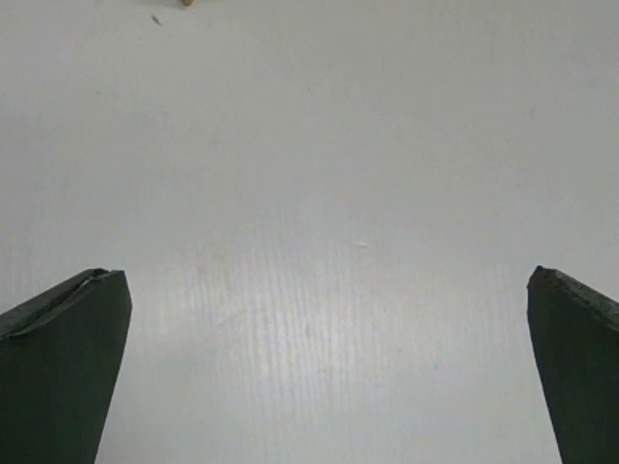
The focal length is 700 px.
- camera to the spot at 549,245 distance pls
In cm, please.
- In camera coordinates, the spot at 549,245 has a depth of 41.1 cm.
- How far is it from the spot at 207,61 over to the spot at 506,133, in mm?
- From the spot at 207,61 to the spot at 506,133 it is 182 mm.
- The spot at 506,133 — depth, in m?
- The camera sees the spot at 506,133 at a depth of 0.414 m.
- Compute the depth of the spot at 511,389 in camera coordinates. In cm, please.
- From the viewpoint of this photo, the spot at 511,389 is 39.2 cm away.
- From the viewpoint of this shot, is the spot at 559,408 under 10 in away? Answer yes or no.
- yes
